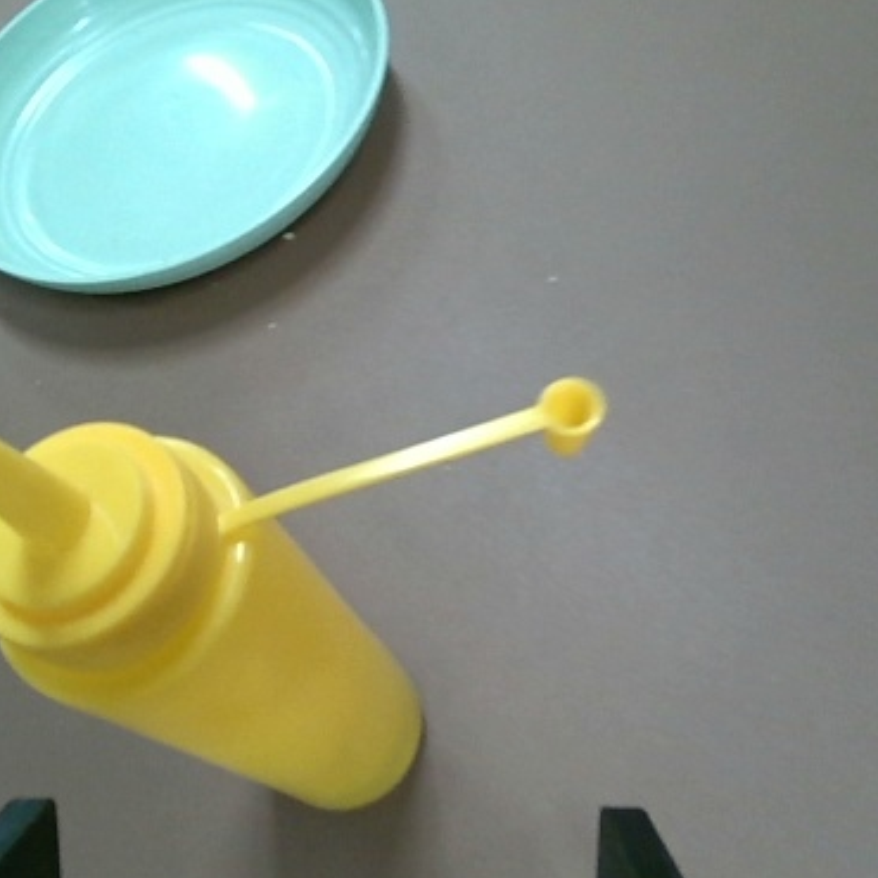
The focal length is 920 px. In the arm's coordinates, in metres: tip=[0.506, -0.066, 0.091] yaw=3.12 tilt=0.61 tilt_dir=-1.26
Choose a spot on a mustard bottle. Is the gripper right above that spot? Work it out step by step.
Mustard bottle: at (145, 589)
Going straight down, the gripper lands at: (433, 864)
Offset right in the picture ~ -0.013 m
Offset up in the picture ~ 0.027 m
Picture right, in the arm's axes = (cos(yaw), sin(yaw)) = (cos(3.12), sin(3.12)) = (-1.000, 0.022)
Picture up, in the arm's axes = (-sin(yaw), cos(yaw)) = (-0.022, -1.000)
Move = offset right * picture right + offset up * picture up = -0.013 * (-1.000, 0.022) + 0.027 * (-0.022, -1.000) = (0.012, -0.027) m
Goal = tip + move = (0.506, -0.066) + (0.012, -0.027) = (0.518, -0.093) m
Length of the move = sqrt(0.012**2 + (-0.027)**2) = 0.030 m
Lined up (within 0.02 m)? 0.030 >= 0.02, so no
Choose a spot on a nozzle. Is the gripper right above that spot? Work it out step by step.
Nozzle: at (8, 482)
Going straight down, the gripper lands at: (433, 864)
Offset right in the picture ~ -0.023 m
Offset up in the picture ~ 0.035 m
Picture right, in the arm's axes = (cos(yaw), sin(yaw)) = (cos(3.12), sin(3.12)) = (-1.000, 0.022)
Picture up, in the arm's axes = (-sin(yaw), cos(yaw)) = (-0.022, -1.000)
Move = offset right * picture right + offset up * picture up = -0.023 * (-1.000, 0.022) + 0.035 * (-0.022, -1.000) = (0.022, -0.036) m
Goal = tip + move = (0.506, -0.066) + (0.022, -0.036) = (0.528, -0.102) m
Length of the move = sqrt(0.022**2 + (-0.036)**2) = 0.042 m
Lined up (within 0.02 m)? 0.042 >= 0.02, so no
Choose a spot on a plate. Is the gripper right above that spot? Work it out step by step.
Plate: at (145, 126)
Going straight down, the gripper lands at: (433, 864)
Offset right in the picture ~ -0.114 m
Offset up in the picture ~ 0.297 m
Picture right, in the arm's axes = (cos(yaw), sin(yaw)) = (cos(3.12), sin(3.12)) = (-1.000, 0.022)
Picture up, in the arm's axes = (-sin(yaw), cos(yaw)) = (-0.022, -1.000)
Move = offset right * picture right + offset up * picture up = -0.114 * (-1.000, 0.022) + 0.297 * (-0.022, -1.000) = (0.107, -0.300) m
Goal = tip + move = (0.506, -0.066) + (0.107, -0.300) = (0.613, -0.366) m
Length of the move = sqrt(0.107**2 + (-0.300)**2) = 0.319 m
Lined up (within 0.02 m)? 0.319 >= 0.02, so no
